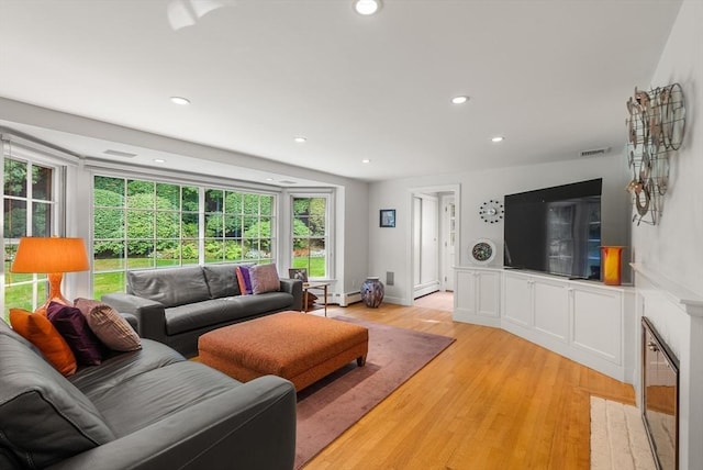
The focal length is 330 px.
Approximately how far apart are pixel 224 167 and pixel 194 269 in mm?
1347

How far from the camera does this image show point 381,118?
278 centimetres

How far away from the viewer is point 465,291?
492 cm

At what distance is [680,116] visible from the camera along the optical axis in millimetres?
1476

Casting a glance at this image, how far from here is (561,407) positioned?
2.49m

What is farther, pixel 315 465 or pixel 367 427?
pixel 367 427

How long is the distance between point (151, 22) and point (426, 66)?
4.67 feet

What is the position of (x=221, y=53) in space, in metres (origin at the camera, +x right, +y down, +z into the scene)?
(-0.71, -0.99, 1.80)

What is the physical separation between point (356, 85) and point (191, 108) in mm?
1350

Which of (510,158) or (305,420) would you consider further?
(510,158)

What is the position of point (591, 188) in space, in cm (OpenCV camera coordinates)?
(244, -48, 337)

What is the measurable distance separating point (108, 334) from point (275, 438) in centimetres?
148

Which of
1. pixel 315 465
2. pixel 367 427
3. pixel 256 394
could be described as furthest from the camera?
pixel 367 427

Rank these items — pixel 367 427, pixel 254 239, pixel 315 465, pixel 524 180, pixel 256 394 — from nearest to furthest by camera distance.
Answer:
pixel 256 394
pixel 315 465
pixel 367 427
pixel 524 180
pixel 254 239

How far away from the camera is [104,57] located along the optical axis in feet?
6.07

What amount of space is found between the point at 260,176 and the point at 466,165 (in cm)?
294

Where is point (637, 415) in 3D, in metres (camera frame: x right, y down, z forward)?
(2.05, 1.30, 2.38)

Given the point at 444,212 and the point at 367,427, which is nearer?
the point at 367,427

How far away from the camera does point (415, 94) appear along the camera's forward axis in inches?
91.4

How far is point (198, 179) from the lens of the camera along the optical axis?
4.70 meters

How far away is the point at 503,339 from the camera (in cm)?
410

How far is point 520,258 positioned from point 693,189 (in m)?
3.22

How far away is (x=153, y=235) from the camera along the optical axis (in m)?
4.34
